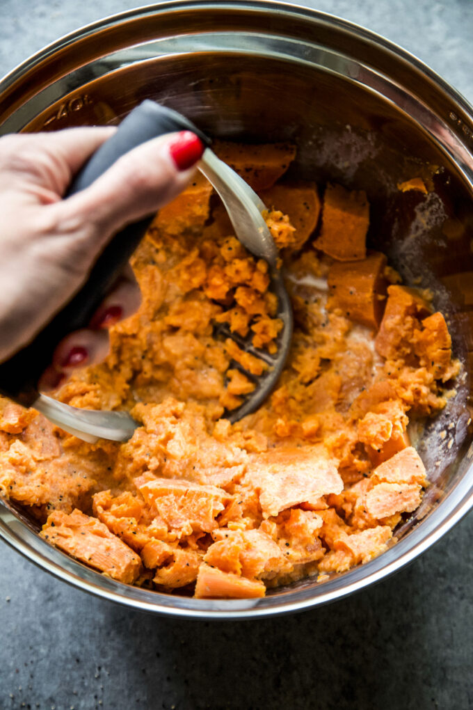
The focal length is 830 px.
1. What's the camera depth reading for the orange sweet potato piece located at (92,544)? Round it.
~41 centimeters
2. How far does the orange sweet potato piece located at (92,544) extend at its longest? Round it.
~5 centimeters
